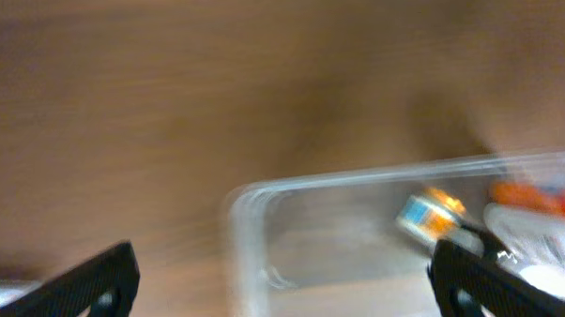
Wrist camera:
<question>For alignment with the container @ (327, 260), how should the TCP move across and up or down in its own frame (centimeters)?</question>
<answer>right: 4.1cm and down: 16.9cm</answer>
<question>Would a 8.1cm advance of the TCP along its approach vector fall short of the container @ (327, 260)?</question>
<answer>yes</answer>
